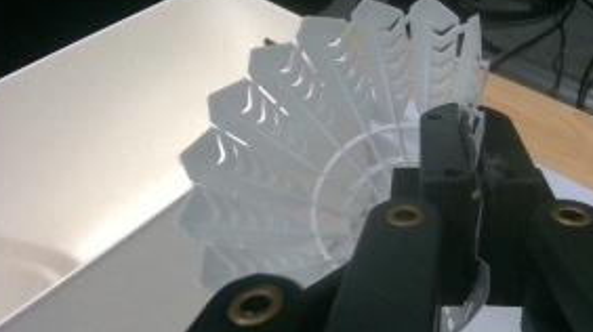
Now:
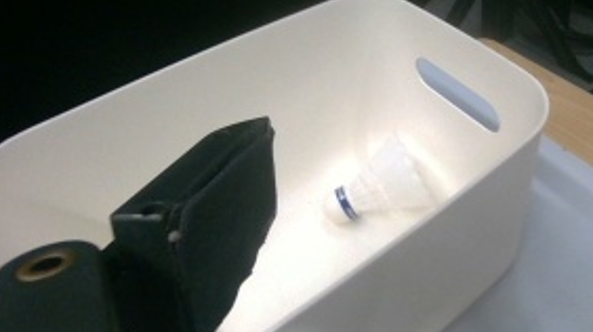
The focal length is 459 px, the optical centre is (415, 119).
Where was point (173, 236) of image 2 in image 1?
on the gripper
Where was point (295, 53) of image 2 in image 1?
[147, 48]
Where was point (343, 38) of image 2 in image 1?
[194, 30]
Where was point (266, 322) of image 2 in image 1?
hidden
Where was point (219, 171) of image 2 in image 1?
on the gripper
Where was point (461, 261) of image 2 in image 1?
hidden
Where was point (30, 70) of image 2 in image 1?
out of view
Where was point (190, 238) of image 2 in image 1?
on the gripper
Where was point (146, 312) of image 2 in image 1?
on the gripper
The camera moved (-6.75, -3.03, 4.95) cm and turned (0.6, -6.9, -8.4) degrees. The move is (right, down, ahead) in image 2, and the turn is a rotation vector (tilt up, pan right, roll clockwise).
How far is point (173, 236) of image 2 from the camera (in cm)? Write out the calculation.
Same point in image 1: it moves with the camera, so can't triangulate
Estimated depth ≈ 6.2 cm
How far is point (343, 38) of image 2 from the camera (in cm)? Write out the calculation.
Same point in image 1: (194, 30)
Lens distortion: small
With the camera's turn undone = (194, 30) rotated by (-0.6, 6.9, 8.4) degrees = (273, 13)
Disparity in x = 273 − 343 = -70 px
Pixels from centre = 273 − 415 = -142 px
Depth = (focal length × move right − pixels from centre × move ahead) / disparity = (459 × (-6.75) − (-142) × 4.95) / (-70) = (-3098.25 − (-702.9)) / (-70) = -2395.35 / (-70) = 34.2 cm
